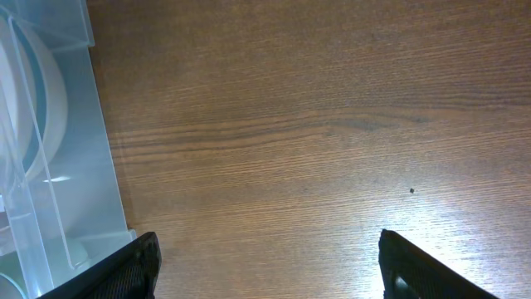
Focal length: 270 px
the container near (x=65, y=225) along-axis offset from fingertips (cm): 17
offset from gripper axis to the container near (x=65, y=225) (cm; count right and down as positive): [-23, 14]
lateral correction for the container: left
